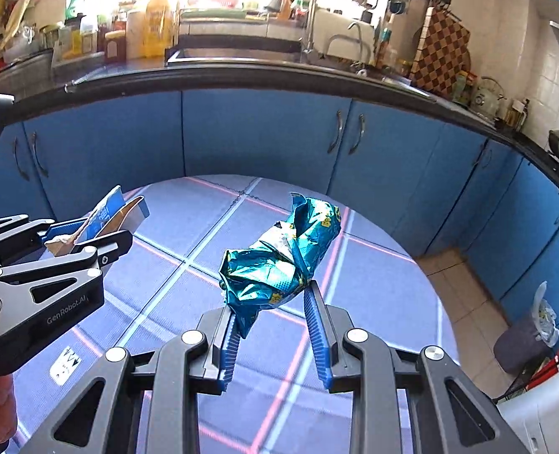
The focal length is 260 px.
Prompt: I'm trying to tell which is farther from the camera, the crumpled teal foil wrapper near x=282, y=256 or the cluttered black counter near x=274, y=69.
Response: The cluttered black counter

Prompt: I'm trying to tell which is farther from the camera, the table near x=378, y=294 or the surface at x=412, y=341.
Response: The table near x=378, y=294

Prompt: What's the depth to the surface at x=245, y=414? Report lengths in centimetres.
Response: 18.5 centimetres

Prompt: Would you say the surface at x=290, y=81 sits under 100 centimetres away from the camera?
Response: Yes

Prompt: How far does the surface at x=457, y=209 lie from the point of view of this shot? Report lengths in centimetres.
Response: 103.0 centimetres

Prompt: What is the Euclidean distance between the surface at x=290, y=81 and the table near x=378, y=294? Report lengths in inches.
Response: 16.8 inches

